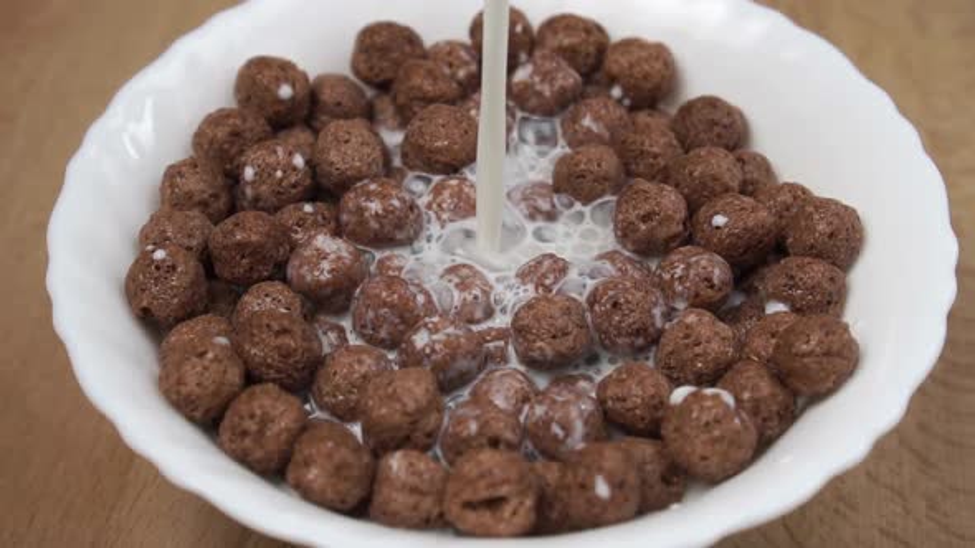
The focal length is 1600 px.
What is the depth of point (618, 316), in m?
0.228
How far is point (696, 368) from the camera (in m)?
0.224
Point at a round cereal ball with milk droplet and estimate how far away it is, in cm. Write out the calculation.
Location: (709, 434)
Edge pixels: (673, 398), (744, 467)
Span in pixels = sqrt((744 - 673)^2 + (467 - 398)^2) = 99 px
Actual span: about 1.3 cm
Distance from the camera = focal length * actual span / span in pixels = 1600 * 1.3 / 99 = 21.0 cm
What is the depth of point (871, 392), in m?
0.213
